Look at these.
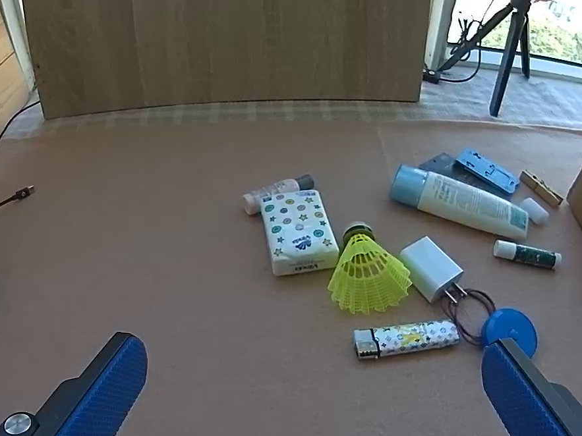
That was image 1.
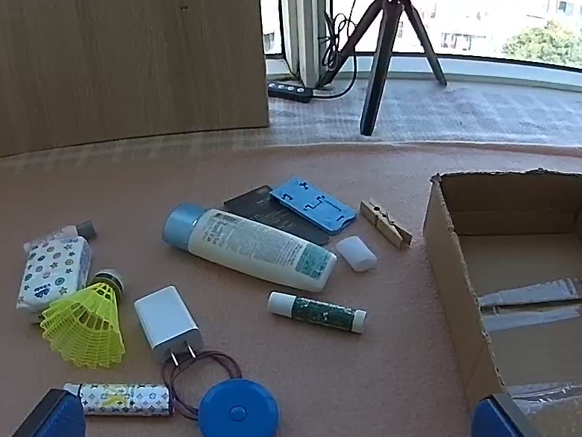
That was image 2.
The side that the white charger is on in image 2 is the left.
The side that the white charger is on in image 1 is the right.
